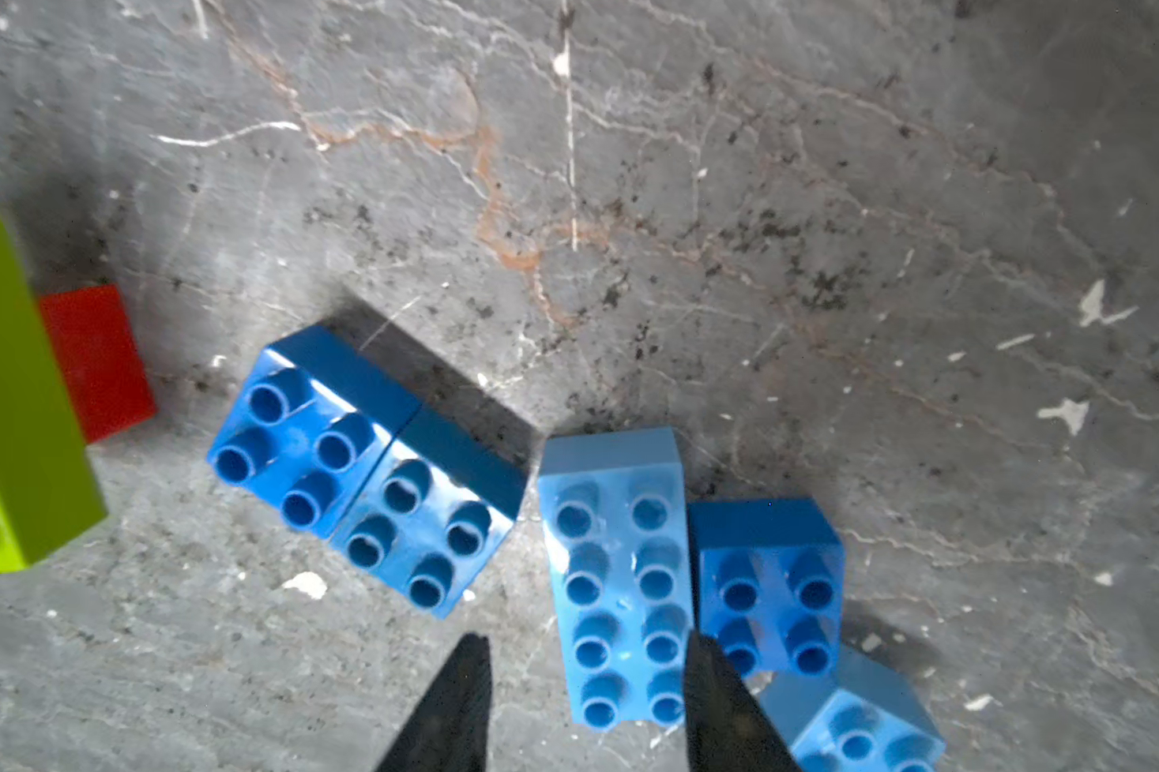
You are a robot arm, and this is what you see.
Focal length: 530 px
- true width of the blue square: 0.03 m
- the blue square camera depth: 0.12 m
